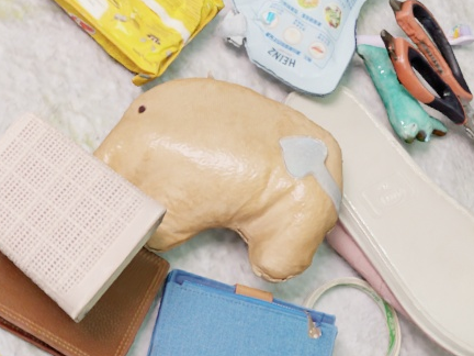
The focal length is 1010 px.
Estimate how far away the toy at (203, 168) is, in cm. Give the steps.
Opposite edges: (93, 151), (338, 217)
Actual span ≈ 18.7 cm
Span in pixels = sqrt((338 - 93)^2 + (217 - 151)^2) = 254 px
Depth = focal length * actual span / span in pixels = 1010 * 18.7 / 254 = 74.4 cm
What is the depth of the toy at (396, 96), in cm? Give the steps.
Opposite edges: (360, 36), (438, 135)
Actual span ≈ 10.6 cm
Span in pixels = sqrt((438 - 360)^2 + (135 - 36)^2) = 126 px
Depth = focal length * actual span / span in pixels = 1010 * 10.6 / 126 = 85.0 cm
